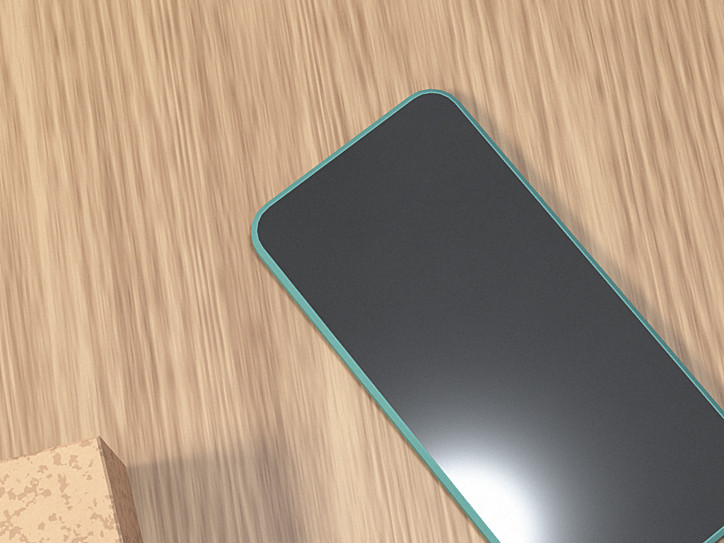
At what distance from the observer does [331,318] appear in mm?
540

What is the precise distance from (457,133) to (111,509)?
0.161 m

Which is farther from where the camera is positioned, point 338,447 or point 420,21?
point 420,21

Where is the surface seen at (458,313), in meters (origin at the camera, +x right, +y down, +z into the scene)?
(0.029, 0.012, 0.540)

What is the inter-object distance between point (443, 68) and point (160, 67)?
0.089 metres

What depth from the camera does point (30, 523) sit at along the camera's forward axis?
47.7 centimetres

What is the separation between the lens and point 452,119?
0.555 m

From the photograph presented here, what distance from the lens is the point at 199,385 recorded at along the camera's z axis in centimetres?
54.3

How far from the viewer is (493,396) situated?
0.533m

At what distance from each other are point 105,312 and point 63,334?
1.4 cm

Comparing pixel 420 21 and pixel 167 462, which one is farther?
pixel 420 21

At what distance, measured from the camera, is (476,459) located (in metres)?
0.528

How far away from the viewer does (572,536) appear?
52.3 centimetres

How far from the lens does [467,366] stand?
1.757 ft

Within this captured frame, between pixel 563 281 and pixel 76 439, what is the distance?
0.152 m

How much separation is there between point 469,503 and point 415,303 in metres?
0.061

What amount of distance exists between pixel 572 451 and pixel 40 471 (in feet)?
0.505

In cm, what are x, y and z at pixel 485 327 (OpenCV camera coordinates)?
(3.7, 1.6, 53.9)

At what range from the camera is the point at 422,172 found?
1.808 feet

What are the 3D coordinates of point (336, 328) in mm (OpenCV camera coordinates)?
(-8, 17, 539)
